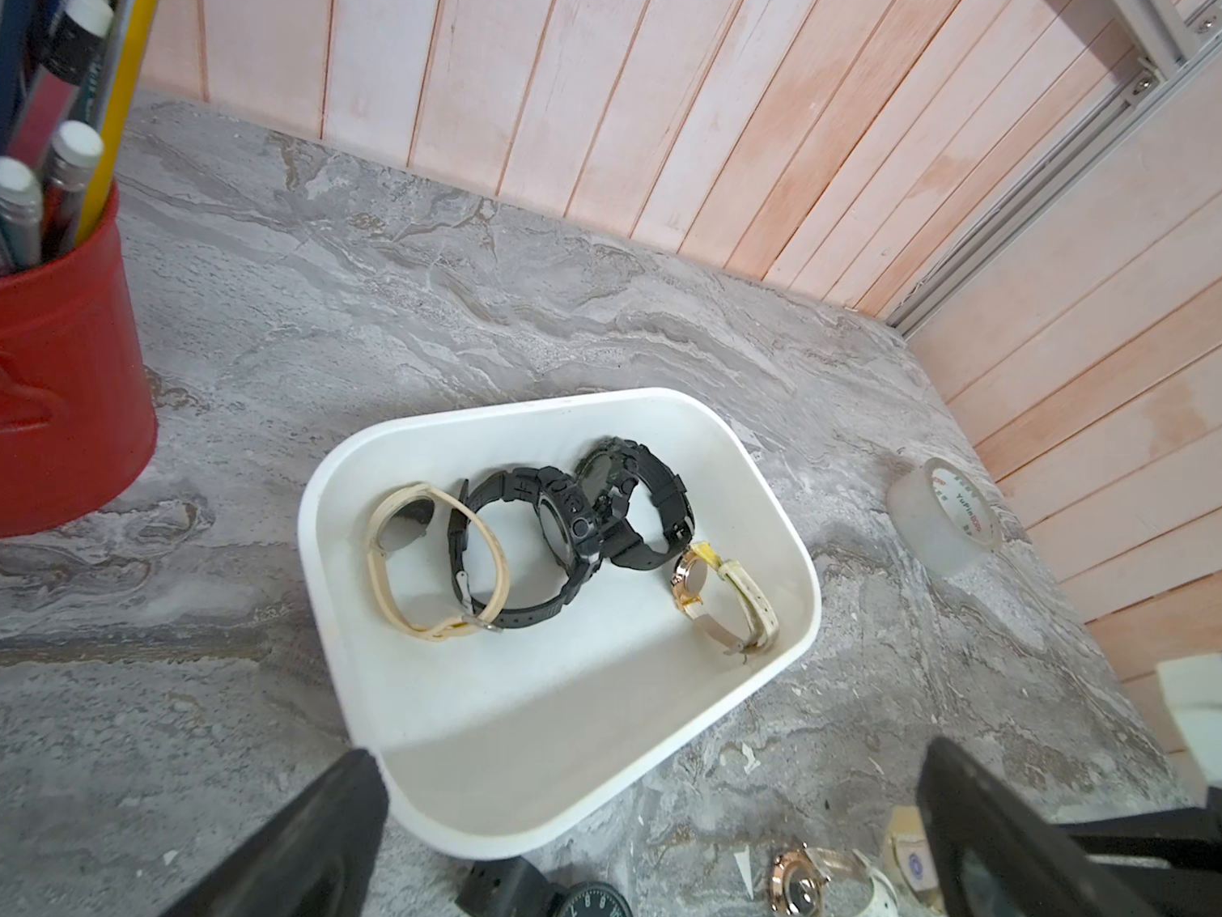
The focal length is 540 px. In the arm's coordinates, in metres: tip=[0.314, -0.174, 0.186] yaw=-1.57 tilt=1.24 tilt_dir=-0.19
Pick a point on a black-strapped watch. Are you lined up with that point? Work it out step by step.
Black-strapped watch: pixel (618, 462)
Where the gripper would land, going straight down: (484, 854)
Gap right in the picture ≈ 0.042 m
Gap up in the picture ≈ 0.169 m
Picture right, in the arm's axes = (cos(yaw), sin(yaw)) = (cos(-1.57), sin(-1.57)) = (0.001, -1.000)
Picture up, in the arm's axes = (-sin(yaw), cos(yaw)) = (1.000, 0.001)
Move = gap right * picture right + gap up * picture up = 0.042 * (0.001, -1.000) + 0.169 * (1.000, 0.001) = (0.169, -0.042) m
Target = tip + move = (0.314, -0.174) + (0.169, -0.042) = (0.483, -0.216) m
Length of the move = sqrt(0.169^2 + (-0.042)^2) = 0.174 m
Lined up (within 0.02 m)? 0.174 >= 0.02, so no
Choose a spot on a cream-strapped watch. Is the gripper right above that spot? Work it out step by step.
Cream-strapped watch: pixel (689, 577)
Where the gripper would land, going straight down: (484, 854)
Gap right in the picture ≈ 0.106 m
Gap up in the picture ≈ 0.138 m
Picture right, in the arm's axes = (cos(yaw), sin(yaw)) = (cos(-1.57), sin(-1.57)) = (0.001, -1.000)
Picture up, in the arm's axes = (-sin(yaw), cos(yaw)) = (1.000, 0.001)
Move = gap right * picture right + gap up * picture up = 0.106 * (0.001, -1.000) + 0.138 * (1.000, 0.001) = (0.138, -0.106) m
Target = tip + move = (0.314, -0.174) + (0.138, -0.106) = (0.452, -0.280) m
Length of the move = sqrt(0.138^2 + (-0.106)^2) = 0.174 m
Lined up (within 0.02 m)? 0.174 >= 0.02, so no
